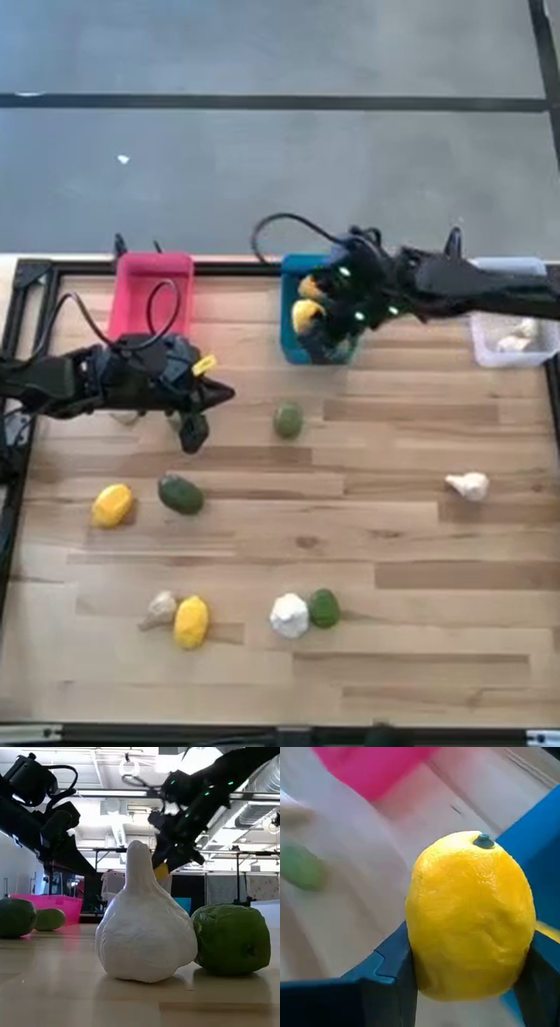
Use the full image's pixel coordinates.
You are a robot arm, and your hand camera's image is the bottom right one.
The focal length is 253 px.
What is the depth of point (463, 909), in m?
0.074
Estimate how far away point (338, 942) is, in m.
0.266
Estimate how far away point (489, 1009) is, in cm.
21.2
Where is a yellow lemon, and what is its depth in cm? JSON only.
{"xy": [470, 914], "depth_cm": 7.4}
